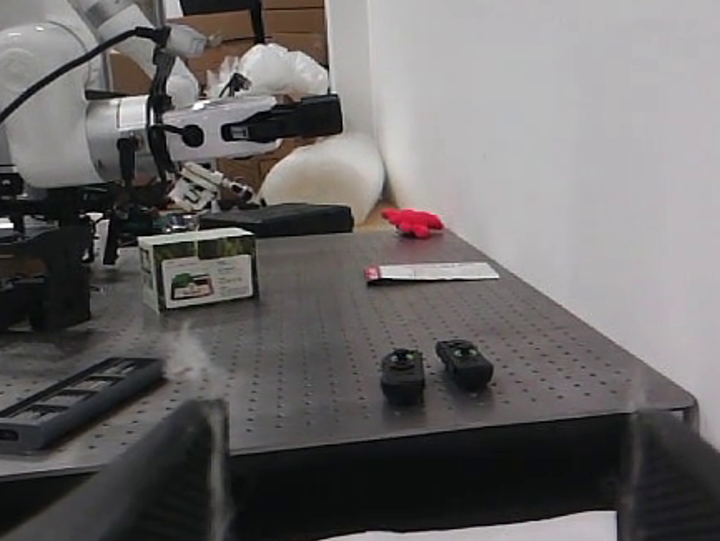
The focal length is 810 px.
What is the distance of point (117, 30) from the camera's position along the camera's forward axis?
156.3 cm

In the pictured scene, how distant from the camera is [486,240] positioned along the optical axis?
143.7 cm

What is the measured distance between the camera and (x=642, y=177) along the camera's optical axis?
30.25 inches

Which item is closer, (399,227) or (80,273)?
(80,273)

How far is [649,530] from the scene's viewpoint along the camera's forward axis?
105mm

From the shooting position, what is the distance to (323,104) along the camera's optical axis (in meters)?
0.75

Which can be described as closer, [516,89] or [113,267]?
[516,89]

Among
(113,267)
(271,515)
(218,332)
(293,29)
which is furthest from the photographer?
(293,29)

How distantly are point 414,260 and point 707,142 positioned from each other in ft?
2.65

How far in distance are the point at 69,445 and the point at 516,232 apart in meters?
0.75

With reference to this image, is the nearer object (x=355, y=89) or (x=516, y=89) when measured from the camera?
(x=516, y=89)

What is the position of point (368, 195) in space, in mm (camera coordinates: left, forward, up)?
(-24, 2297, 211)

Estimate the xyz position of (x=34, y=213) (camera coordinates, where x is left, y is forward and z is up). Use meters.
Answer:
(0.559, 1.468, 0.099)

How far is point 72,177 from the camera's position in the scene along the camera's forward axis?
0.77 metres

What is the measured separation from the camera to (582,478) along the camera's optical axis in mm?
682

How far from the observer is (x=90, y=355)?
3.096ft

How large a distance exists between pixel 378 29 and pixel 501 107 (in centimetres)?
175.6

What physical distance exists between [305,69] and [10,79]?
2.16 m

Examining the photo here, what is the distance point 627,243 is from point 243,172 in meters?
2.28

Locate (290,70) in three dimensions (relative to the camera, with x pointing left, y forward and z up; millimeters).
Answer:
(231, 2733, 666)

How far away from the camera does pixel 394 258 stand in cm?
145.2

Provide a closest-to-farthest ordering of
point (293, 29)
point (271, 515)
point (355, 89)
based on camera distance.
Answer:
1. point (271, 515)
2. point (355, 89)
3. point (293, 29)

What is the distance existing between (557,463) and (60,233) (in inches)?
26.62
